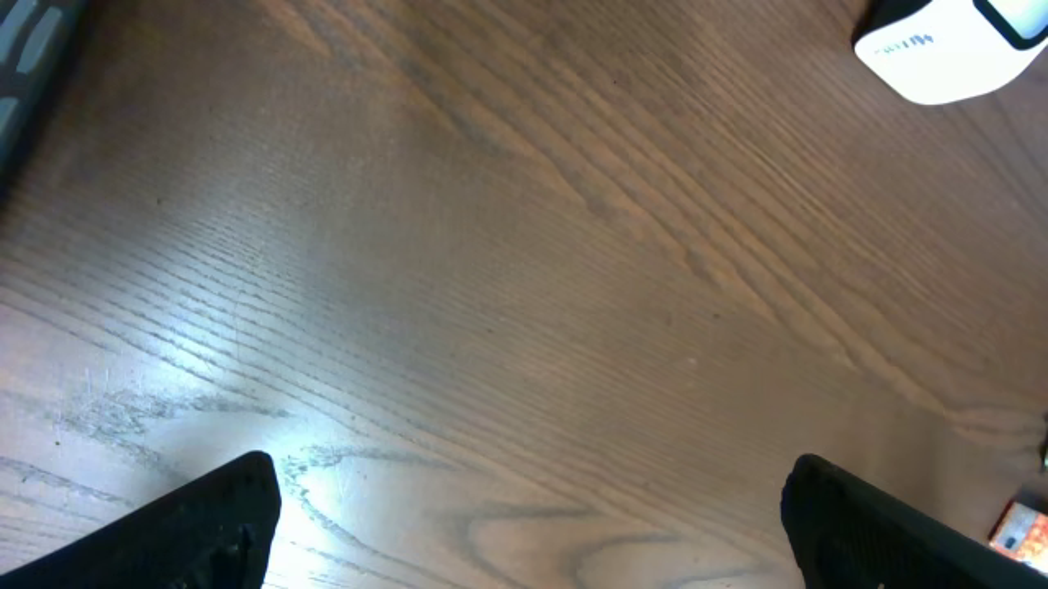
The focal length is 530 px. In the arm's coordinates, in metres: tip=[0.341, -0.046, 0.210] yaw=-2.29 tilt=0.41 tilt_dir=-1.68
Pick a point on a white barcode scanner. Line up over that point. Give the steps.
White barcode scanner: pixel (947, 48)
Where the gripper would land: (393, 273)
Error right in the image: about 0.328 m
Error up in the image: about 0.131 m
Image right, in the arm's axes = (cos(yaw), sin(yaw)) = (cos(-2.29), sin(-2.29)) = (-0.659, -0.752)
Image up, in the arm's axes = (-sin(yaw), cos(yaw)) = (0.752, -0.659)
Move = error right * image right + error up * image up = 0.328 * (-0.659, -0.752) + 0.131 * (0.752, -0.659) = (-0.118, -0.333) m
New position = tip + move = (0.341, -0.046) + (-0.118, -0.333) = (0.223, -0.379) m
Distance to move = sqrt((-0.118)^2 + (-0.333)^2) = 0.353 m
Already lined up (within 0.02 m)? 0.353 >= 0.02, so no
